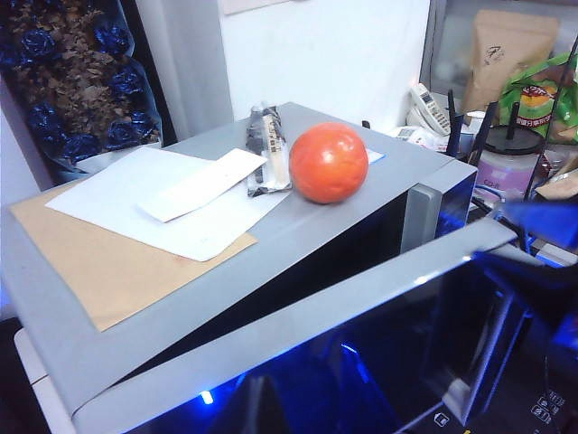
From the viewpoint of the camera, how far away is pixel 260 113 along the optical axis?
1.845 ft

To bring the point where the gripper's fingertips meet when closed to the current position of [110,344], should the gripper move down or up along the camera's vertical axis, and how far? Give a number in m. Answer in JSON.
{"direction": "down", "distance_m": 0.049}

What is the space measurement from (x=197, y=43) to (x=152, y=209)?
0.436 m

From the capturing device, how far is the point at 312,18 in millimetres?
768

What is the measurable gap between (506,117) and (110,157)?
0.836 meters

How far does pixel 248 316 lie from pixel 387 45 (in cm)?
82.7

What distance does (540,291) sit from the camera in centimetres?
30.3

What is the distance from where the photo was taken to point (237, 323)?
0.322 metres

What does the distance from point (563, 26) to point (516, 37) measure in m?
0.098

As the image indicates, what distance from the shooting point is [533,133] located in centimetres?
90.8

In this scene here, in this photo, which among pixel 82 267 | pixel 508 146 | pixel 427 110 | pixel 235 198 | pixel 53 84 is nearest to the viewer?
pixel 82 267

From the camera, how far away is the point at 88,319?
30.1 cm

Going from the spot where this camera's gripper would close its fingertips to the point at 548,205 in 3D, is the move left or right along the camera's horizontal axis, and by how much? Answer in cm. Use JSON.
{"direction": "right", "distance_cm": 22.7}

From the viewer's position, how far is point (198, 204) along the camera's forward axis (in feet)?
1.348

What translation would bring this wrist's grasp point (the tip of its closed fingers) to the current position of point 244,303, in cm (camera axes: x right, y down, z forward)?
(-3.2, 2.8, 22.3)

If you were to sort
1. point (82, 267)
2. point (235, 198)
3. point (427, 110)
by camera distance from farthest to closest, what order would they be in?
point (427, 110) > point (235, 198) > point (82, 267)

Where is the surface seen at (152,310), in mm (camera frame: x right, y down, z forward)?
(-107, 69, 305)

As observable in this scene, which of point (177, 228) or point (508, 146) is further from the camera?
point (508, 146)

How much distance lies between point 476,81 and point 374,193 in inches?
30.93

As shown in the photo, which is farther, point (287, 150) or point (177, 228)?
point (287, 150)

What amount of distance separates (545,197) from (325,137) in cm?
56.4

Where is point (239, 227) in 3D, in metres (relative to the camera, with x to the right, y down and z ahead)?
(-0.053, 0.009, 0.382)

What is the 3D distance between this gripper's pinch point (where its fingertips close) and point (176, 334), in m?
0.211

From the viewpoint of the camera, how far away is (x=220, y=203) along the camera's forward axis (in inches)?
16.29

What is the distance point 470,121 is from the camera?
939 mm

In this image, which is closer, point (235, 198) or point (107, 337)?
point (107, 337)

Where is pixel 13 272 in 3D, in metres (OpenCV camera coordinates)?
(-0.237, 0.046, 0.344)
